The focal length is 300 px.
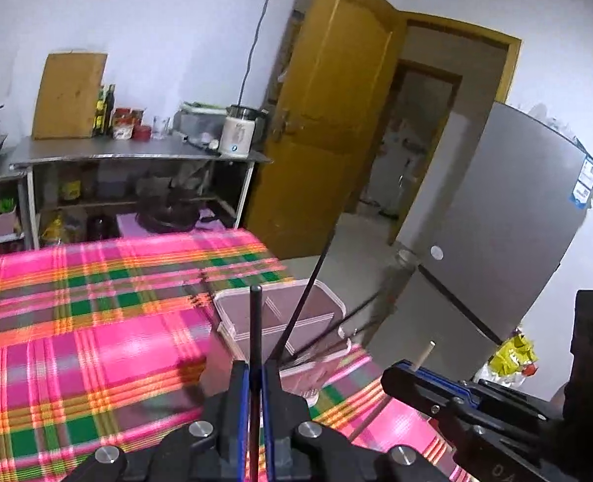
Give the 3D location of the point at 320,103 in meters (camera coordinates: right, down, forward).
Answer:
(0.153, -0.785, 1.594)

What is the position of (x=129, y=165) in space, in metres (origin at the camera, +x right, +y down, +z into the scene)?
(-0.834, -0.422, 1.360)

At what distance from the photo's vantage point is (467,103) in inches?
93.63

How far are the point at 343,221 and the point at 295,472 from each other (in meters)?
3.280

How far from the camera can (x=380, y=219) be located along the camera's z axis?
392.3 cm

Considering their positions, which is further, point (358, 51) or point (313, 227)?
point (313, 227)

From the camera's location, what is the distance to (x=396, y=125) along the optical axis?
3.521 meters

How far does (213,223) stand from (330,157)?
0.860 metres

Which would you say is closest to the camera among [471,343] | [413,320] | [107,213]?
[471,343]

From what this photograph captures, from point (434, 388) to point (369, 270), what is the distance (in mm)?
2397

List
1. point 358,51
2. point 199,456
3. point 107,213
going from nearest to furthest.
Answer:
point 199,456 < point 107,213 < point 358,51

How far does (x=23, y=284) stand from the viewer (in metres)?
0.355

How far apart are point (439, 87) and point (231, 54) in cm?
246.0

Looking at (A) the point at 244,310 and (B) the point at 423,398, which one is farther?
(A) the point at 244,310

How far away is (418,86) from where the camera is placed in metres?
3.047

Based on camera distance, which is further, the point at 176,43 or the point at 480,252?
the point at 176,43

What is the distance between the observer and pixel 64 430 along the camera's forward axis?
0.208 m

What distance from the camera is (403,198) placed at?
4.033 m

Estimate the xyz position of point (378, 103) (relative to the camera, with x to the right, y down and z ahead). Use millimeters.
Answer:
(574, -952, 1882)

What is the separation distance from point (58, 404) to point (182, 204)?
1.324 m

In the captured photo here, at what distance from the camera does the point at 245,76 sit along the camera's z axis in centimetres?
161.2

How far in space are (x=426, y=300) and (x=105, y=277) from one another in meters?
1.150

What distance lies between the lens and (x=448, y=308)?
3.553 ft
